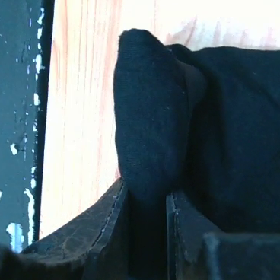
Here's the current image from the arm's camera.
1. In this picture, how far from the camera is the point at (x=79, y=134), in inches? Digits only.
8.0
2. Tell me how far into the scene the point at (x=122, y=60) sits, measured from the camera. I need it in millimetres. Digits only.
131
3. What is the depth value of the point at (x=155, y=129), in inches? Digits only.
5.0
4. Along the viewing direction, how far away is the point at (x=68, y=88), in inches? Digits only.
8.0
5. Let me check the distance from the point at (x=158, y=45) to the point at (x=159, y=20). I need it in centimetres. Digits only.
4.1
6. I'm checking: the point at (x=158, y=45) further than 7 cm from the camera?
Yes.
